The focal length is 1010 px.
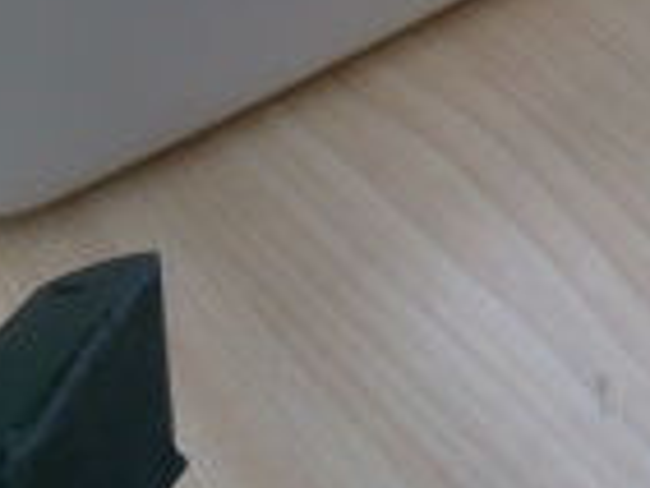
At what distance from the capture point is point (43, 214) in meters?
0.229

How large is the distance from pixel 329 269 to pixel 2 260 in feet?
0.230

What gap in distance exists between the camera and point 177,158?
0.782ft

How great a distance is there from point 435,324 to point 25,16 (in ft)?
0.341

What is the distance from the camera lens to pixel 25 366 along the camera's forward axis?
0.259 ft

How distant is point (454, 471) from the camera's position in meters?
0.204

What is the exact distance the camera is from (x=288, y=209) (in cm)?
23.3

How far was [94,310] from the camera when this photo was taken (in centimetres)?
8.7

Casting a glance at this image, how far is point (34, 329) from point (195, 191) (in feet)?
0.491

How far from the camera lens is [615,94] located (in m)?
0.256

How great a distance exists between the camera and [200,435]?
0.205m

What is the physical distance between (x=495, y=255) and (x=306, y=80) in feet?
0.215

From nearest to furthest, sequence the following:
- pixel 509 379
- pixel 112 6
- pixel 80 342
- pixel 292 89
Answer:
pixel 80 342, pixel 112 6, pixel 509 379, pixel 292 89

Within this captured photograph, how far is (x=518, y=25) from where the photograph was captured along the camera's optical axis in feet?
0.871

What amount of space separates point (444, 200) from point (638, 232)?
47mm

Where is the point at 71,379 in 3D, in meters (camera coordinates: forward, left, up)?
(0.077, 0.019, -0.010)

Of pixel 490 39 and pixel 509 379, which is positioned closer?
pixel 509 379

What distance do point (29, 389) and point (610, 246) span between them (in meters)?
0.181

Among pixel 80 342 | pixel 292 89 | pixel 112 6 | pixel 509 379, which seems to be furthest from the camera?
pixel 292 89

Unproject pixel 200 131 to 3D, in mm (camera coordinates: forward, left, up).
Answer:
(243, 29, 27)

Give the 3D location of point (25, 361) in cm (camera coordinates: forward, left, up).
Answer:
(8.0, 2.3, -0.9)
